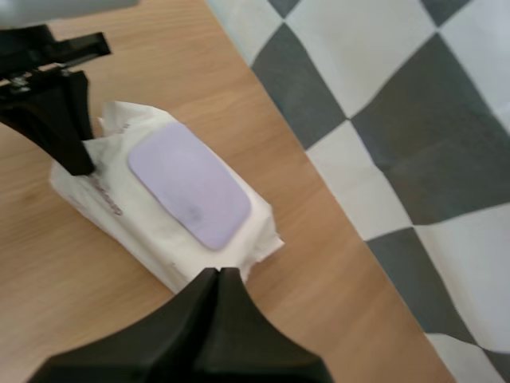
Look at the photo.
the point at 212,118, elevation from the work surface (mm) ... 0
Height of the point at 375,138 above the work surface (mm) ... 105
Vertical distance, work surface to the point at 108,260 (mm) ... 0
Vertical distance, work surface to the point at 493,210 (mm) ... 184
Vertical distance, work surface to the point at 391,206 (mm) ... 71
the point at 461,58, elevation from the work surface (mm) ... 231
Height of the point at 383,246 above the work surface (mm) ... 24
